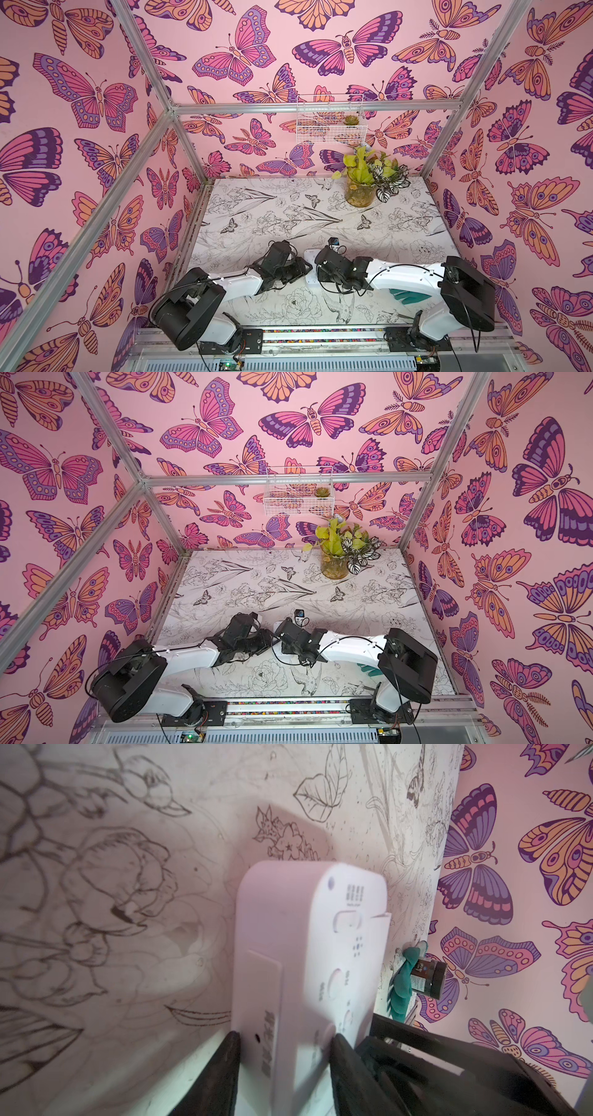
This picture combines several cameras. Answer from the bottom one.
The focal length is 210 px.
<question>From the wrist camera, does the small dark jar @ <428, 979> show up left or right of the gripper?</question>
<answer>right</answer>
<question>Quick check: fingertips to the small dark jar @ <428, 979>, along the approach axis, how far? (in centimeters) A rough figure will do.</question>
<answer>around 24 centimeters</answer>
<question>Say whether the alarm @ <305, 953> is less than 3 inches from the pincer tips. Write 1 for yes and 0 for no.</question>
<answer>1</answer>
